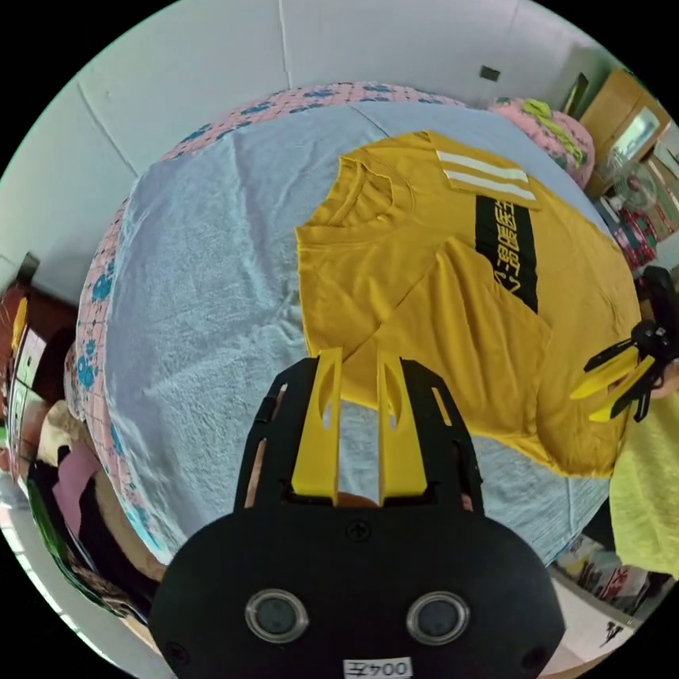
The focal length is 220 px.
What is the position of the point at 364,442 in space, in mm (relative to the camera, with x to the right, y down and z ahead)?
(26, 109, 222)

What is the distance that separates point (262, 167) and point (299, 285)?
0.28m

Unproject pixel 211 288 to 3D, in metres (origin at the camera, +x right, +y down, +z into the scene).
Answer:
(-0.173, -0.070, 0.273)

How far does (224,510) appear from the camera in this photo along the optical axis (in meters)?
0.20

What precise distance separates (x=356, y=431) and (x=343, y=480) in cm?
5.9

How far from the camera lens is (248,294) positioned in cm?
26.8

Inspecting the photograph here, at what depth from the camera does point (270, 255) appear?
27.9cm

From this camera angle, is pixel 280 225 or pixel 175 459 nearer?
pixel 175 459

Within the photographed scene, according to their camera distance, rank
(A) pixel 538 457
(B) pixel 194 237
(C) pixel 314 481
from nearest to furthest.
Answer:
1. (C) pixel 314 481
2. (A) pixel 538 457
3. (B) pixel 194 237

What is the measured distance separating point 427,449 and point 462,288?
24.5 cm

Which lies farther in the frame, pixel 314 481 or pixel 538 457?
pixel 538 457

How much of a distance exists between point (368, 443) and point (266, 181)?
42.4cm

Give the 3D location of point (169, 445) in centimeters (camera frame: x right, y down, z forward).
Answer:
(-22.7, 13.2, 22.4)

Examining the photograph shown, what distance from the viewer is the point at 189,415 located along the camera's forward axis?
9.23 inches

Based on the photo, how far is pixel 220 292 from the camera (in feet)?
0.89

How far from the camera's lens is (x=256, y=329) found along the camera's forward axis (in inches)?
10.01

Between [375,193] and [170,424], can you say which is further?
[375,193]

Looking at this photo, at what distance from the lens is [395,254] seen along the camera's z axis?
267mm

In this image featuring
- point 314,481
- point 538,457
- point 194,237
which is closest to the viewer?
point 314,481

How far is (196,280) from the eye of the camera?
27.8cm

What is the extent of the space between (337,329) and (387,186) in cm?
25.0

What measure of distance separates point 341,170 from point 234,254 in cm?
21.8

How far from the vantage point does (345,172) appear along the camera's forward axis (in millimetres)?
312
